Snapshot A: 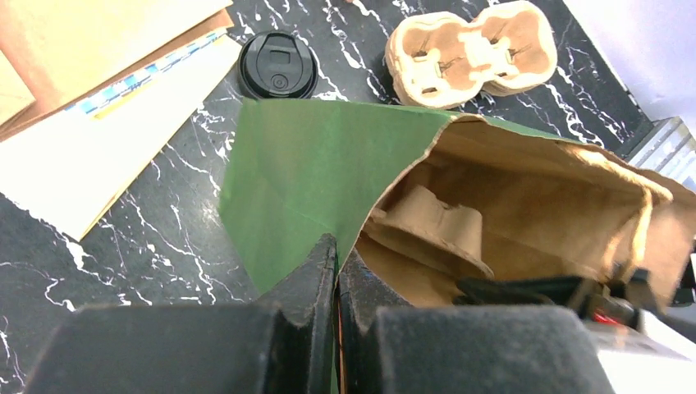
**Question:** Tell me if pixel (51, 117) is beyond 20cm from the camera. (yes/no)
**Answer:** Yes.

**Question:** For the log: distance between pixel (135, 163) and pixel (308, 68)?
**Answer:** 20.7cm.

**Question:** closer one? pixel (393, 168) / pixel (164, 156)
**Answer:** Pixel (393, 168).

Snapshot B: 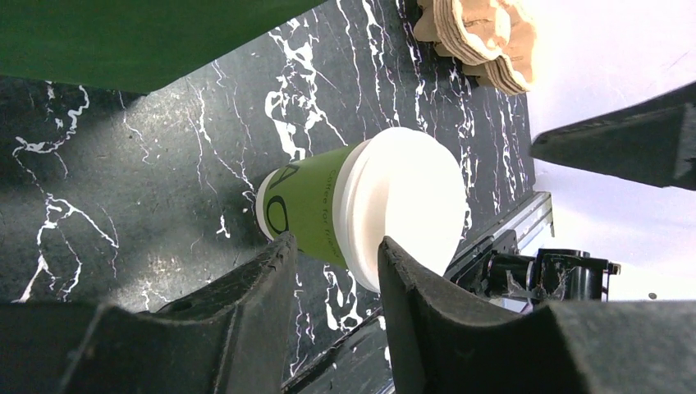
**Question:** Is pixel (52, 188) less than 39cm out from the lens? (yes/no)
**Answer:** Yes.

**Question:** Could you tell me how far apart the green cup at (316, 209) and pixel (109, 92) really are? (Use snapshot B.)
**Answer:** 13.1cm.

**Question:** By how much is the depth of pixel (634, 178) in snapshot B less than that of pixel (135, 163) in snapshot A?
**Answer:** 20.2cm.

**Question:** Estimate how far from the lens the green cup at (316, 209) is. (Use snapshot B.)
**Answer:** 19.1cm.

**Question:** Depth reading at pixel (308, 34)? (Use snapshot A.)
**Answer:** 42.9cm.

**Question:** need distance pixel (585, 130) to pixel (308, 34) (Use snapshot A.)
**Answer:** 42.9cm.

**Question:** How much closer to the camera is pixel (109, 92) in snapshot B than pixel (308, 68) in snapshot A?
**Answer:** 19.3cm.

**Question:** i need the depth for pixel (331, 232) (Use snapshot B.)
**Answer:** 18.1cm.

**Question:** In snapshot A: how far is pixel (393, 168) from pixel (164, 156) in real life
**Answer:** 34.1cm.

